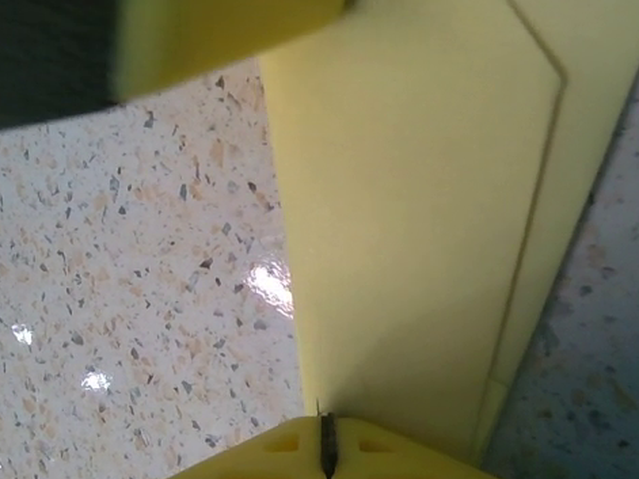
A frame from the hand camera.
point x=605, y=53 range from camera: 7 centimetres
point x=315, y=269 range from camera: 9 centimetres
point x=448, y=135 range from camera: 8 centimetres
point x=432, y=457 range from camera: 7 centimetres
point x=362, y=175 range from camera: 9 centimetres
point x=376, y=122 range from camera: 8 centimetres
